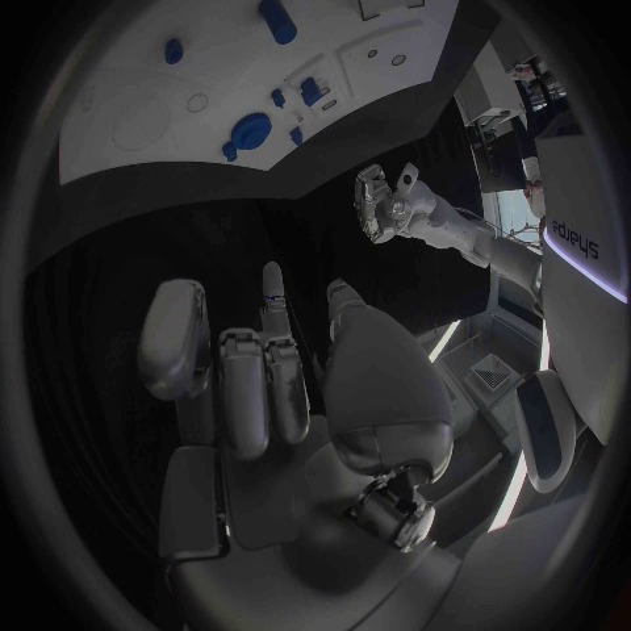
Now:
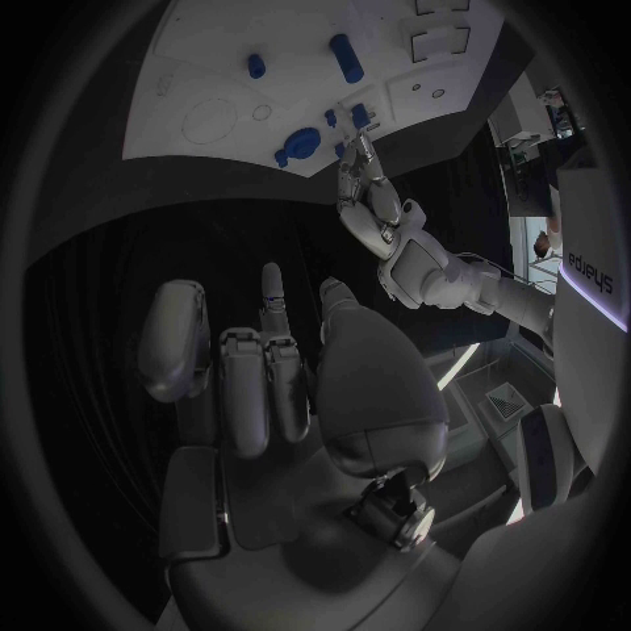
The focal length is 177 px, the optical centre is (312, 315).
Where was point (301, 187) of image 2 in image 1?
[260, 182]
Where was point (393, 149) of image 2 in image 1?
[356, 130]
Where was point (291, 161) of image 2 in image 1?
[240, 153]
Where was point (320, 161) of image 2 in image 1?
[275, 150]
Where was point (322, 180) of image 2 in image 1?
[282, 172]
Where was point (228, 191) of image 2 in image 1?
[179, 196]
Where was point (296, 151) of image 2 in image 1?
[244, 141]
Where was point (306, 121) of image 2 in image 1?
[251, 105]
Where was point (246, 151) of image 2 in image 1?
[189, 150]
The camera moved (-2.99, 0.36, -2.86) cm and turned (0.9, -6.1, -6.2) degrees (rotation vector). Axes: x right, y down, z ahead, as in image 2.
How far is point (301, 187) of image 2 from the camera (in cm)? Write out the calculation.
Match in image 1: (260, 182)
Lens distortion: too large to triangulate
Depth ≈ 45.2 cm
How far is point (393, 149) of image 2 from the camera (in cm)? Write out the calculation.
Match in image 1: (356, 130)
Lens distortion: too large to triangulate
Depth ≈ 35.5 cm
